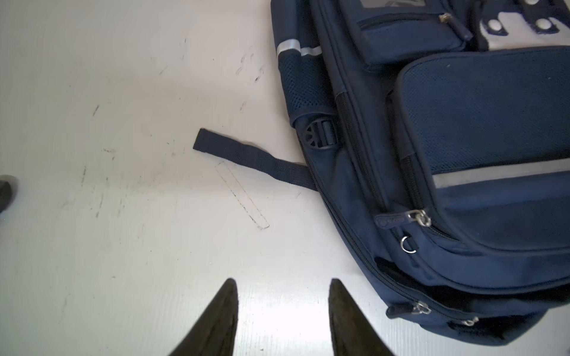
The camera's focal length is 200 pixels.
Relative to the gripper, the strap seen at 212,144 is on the left.
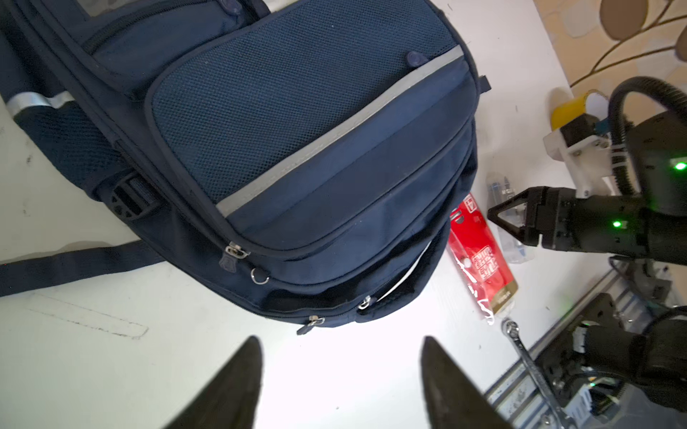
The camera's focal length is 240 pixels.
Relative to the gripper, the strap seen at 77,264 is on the left.
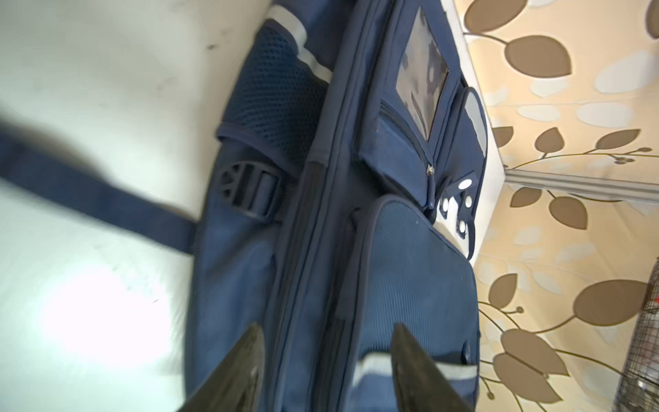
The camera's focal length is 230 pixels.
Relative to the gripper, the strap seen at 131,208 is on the left.
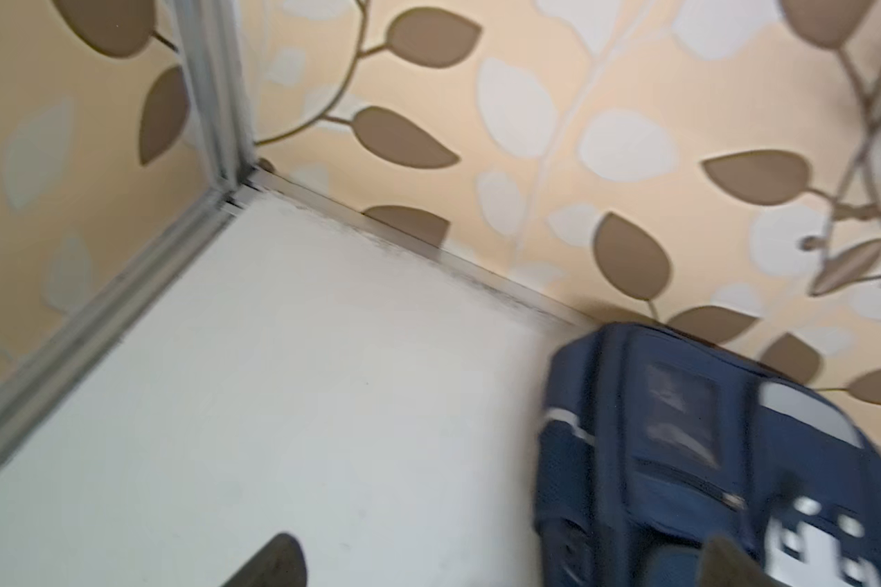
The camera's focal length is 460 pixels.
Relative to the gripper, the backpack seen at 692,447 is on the right.
